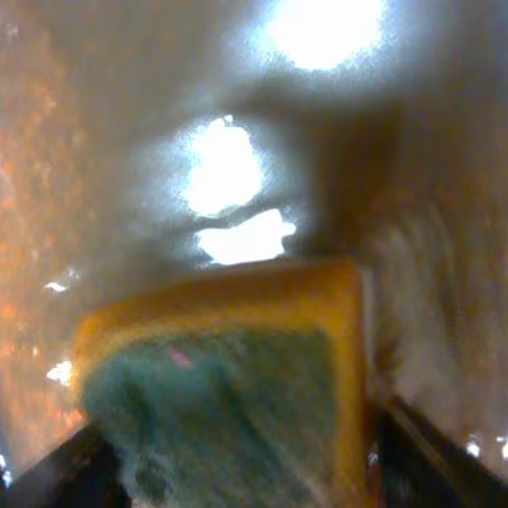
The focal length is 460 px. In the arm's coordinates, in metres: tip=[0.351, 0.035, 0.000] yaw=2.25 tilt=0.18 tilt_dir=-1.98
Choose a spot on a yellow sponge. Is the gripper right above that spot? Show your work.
Yellow sponge: pixel (233, 369)
Where the gripper would land: (257, 420)
Offset right in the picture: about -0.002 m
Offset up in the picture: about 0.022 m
Picture right, in the arm's axes = (cos(yaw), sin(yaw)) = (cos(2.25), sin(2.25)) = (-0.628, 0.778)
Picture up, in the arm's axes = (-sin(yaw), cos(yaw)) = (-0.778, -0.628)
Move = offset right * picture right + offset up * picture up = -0.002 * (-0.628, 0.778) + 0.022 * (-0.778, -0.628) = (-0.016, -0.015) m
New position = tip + move = (0.351, 0.035) + (-0.016, -0.015) = (0.335, 0.020) m
Distance to move = sqrt((-0.016)^2 + (-0.015)^2) = 0.022 m
Lined up (within 0.02 m)? 0.022 >= 0.02, so no
